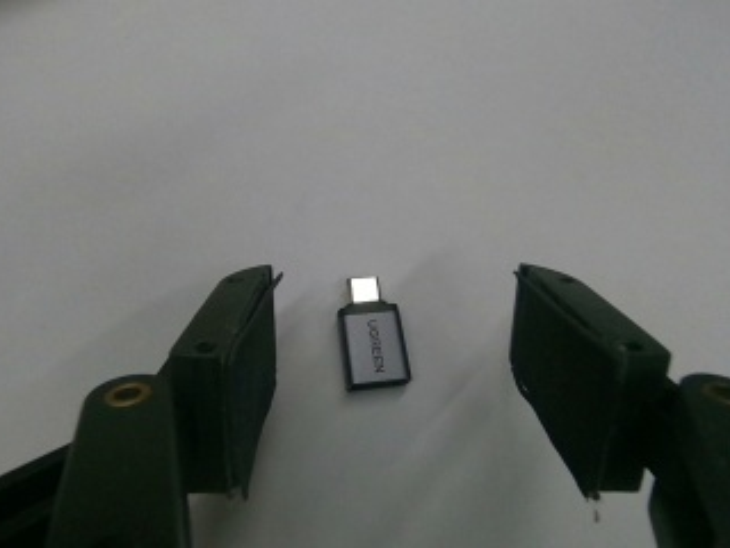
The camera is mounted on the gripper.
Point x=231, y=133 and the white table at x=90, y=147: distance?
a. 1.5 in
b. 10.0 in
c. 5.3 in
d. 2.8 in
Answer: a
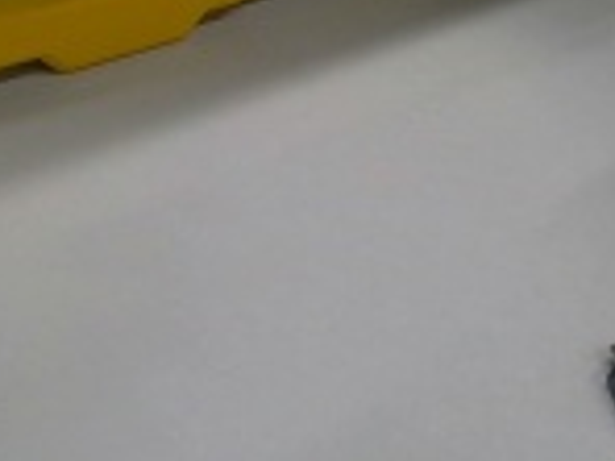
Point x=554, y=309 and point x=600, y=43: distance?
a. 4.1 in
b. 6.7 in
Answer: b
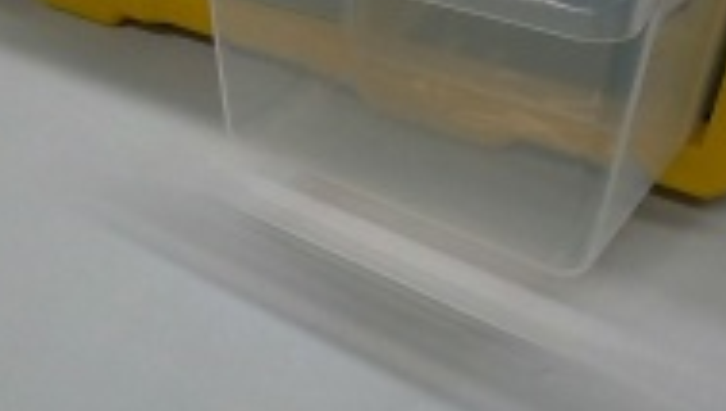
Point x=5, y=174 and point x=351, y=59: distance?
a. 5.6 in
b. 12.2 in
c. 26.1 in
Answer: a
